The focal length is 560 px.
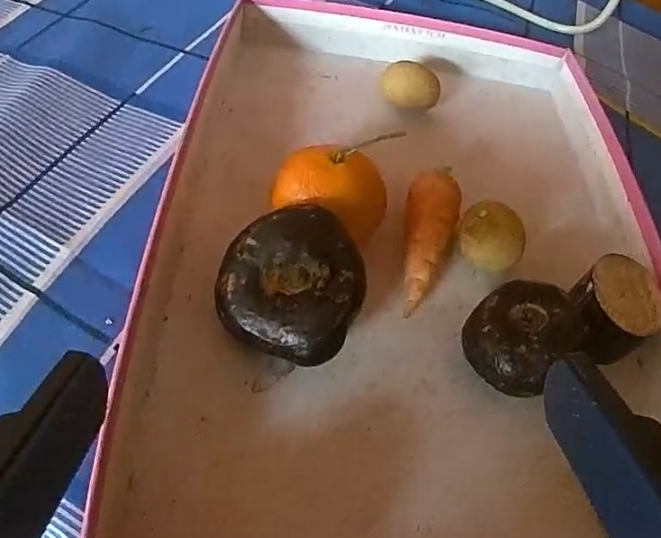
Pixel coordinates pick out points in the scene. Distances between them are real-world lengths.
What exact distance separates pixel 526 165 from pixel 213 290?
0.161 m

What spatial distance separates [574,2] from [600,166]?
23.4 centimetres

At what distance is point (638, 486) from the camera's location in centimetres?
7.2

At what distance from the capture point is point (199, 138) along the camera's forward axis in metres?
0.205

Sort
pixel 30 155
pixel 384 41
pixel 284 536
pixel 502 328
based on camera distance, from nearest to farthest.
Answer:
pixel 284 536 < pixel 502 328 < pixel 30 155 < pixel 384 41

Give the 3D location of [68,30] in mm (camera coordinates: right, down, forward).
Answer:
(-154, -135, 275)

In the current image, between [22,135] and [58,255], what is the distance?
0.251ft

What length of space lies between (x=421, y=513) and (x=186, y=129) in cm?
15.2

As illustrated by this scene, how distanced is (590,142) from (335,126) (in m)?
0.125

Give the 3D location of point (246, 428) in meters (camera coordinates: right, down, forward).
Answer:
(-0.025, 0.049, 0.162)

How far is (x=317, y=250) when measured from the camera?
0.167 m

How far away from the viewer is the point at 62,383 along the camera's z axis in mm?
91

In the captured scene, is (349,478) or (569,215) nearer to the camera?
(349,478)

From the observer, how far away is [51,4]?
29.0cm

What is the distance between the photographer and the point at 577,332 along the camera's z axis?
170 mm

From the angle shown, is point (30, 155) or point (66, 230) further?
point (30, 155)

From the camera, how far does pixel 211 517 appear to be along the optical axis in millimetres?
145

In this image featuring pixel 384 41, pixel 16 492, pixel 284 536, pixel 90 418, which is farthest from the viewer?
pixel 384 41

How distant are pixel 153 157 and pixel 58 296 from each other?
7.7 centimetres

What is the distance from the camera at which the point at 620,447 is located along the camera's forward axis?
0.079m

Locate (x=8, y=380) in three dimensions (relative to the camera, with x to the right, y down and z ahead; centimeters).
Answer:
(-10.4, 4.0, 15.6)

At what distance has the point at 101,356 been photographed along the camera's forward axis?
0.167 meters
